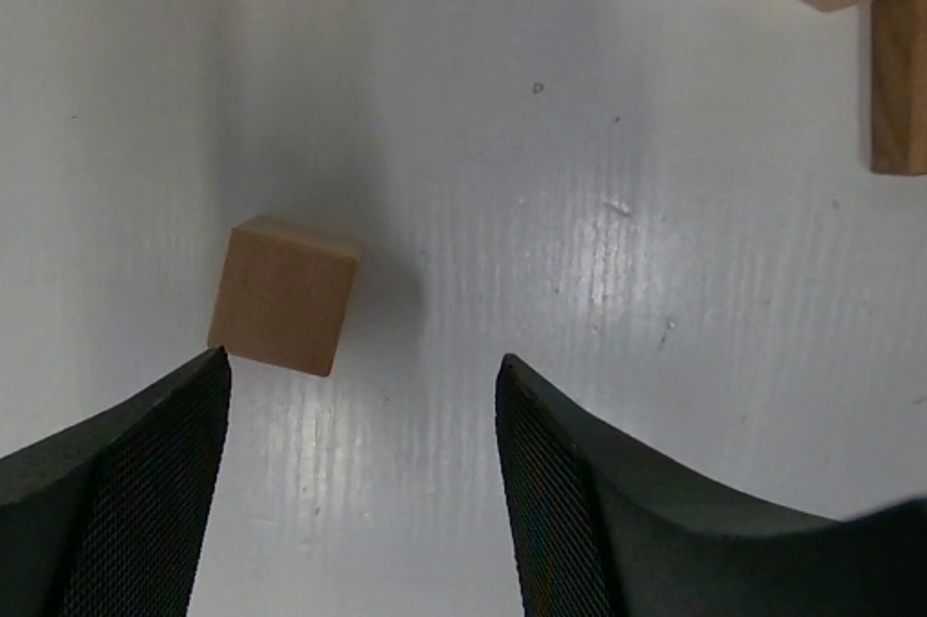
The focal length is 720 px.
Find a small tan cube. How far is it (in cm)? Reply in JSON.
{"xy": [286, 281], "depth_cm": 16.4}
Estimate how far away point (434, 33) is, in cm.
18.1
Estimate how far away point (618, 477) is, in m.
0.085
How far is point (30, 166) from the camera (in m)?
0.187
